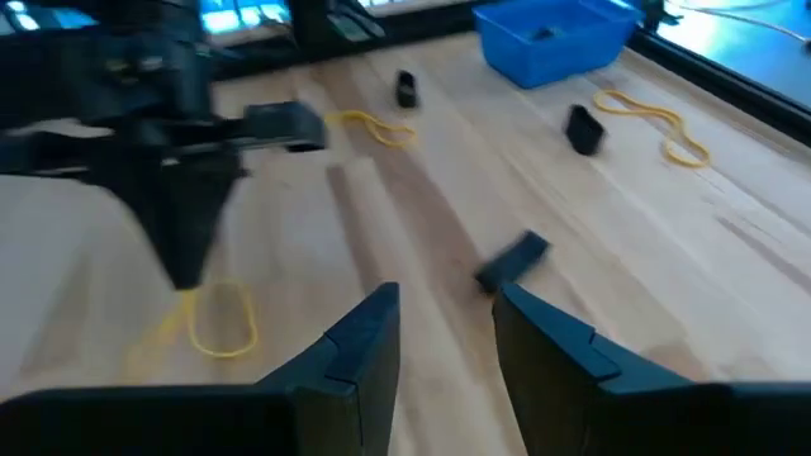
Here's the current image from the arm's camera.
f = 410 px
The blue basket at <534, 67>: left or right of the hand?
=> Aligning the TCP with the blue basket at <534, 67> requires a shift to the right.
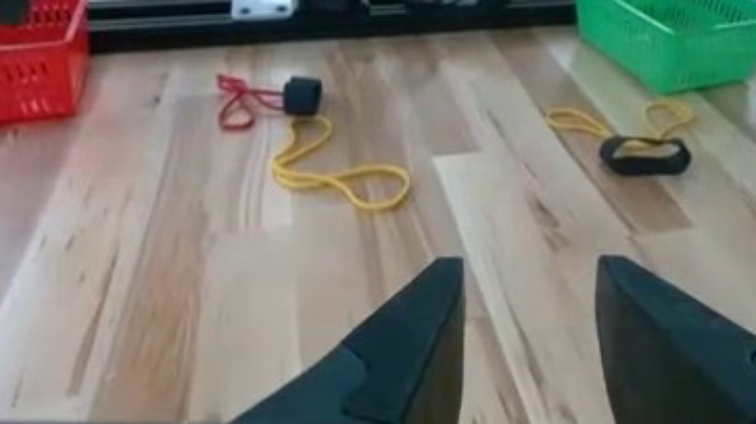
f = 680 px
The green basket at <673, 38>: left or right of the hand?
=> Aligning the TCP with the green basket at <673, 38> requires a shift to the right.
